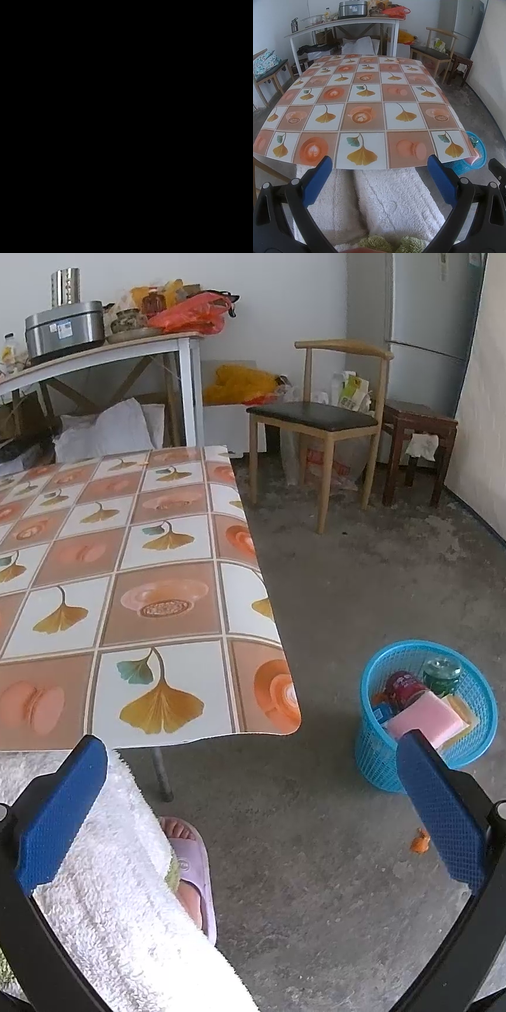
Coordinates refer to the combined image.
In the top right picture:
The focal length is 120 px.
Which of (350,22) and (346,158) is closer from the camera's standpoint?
(346,158)

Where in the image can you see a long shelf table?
[344, 23]

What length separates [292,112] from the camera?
11.07 inches

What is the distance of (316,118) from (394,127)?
0.191 meters

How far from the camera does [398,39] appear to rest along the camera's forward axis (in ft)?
5.394

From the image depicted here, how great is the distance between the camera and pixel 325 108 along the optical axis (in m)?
0.294

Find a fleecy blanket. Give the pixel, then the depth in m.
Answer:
(379, 204), 0.182 m

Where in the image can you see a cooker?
(352, 8)

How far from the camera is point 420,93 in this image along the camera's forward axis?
0.352 m

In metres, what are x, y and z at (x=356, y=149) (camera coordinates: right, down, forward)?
(-0.043, 0.044, 0.220)

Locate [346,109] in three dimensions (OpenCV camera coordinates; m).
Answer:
(-0.084, -0.042, 0.293)

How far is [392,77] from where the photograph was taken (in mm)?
416

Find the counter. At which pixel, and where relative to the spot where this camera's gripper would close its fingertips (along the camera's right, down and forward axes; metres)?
(364,109), offset (-0.039, -0.076, 0.165)

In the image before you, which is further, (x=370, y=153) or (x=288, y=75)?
(x=288, y=75)

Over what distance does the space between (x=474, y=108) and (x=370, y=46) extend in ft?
5.097

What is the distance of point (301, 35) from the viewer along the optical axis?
4.093 feet

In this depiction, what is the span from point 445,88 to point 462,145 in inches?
53.19

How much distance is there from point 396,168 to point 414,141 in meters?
0.069

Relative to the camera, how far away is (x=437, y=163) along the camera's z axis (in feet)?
0.297

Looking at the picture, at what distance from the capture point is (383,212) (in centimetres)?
17.2

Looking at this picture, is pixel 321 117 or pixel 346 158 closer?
pixel 346 158
